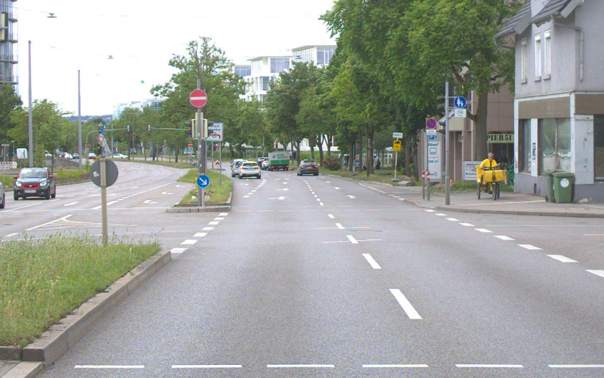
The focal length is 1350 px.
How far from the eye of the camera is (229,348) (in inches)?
440

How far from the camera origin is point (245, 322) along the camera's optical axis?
12.8 meters

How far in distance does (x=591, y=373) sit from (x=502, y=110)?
65155 mm

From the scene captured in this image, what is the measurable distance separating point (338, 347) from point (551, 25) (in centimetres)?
3723

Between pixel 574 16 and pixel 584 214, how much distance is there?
873cm

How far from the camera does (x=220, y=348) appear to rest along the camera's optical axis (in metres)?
11.1

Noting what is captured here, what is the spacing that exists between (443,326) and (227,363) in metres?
2.90

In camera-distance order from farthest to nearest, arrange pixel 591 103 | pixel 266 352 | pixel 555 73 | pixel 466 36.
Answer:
pixel 466 36 > pixel 555 73 > pixel 591 103 > pixel 266 352

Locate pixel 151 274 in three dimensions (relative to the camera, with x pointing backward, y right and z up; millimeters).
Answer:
(-16210, -1797, -1022)

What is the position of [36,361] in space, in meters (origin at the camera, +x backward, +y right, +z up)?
(-9.83, -1.93, -1.24)

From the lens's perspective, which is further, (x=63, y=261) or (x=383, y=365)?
(x=63, y=261)

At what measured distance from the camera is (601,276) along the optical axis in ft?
60.0

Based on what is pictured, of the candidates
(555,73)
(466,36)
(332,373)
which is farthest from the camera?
(466,36)

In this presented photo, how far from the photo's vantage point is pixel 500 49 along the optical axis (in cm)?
6104

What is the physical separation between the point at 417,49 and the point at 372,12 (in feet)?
9.16

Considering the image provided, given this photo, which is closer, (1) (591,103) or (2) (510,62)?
(1) (591,103)

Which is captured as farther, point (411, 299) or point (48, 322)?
point (411, 299)

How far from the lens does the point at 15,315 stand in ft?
34.7

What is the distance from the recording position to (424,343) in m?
11.4

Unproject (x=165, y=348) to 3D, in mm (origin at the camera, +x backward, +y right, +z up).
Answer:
(-11047, -1117, -1298)

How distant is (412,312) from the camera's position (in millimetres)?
13723

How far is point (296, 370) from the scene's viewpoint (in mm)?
9969

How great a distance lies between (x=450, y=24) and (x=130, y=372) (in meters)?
49.6
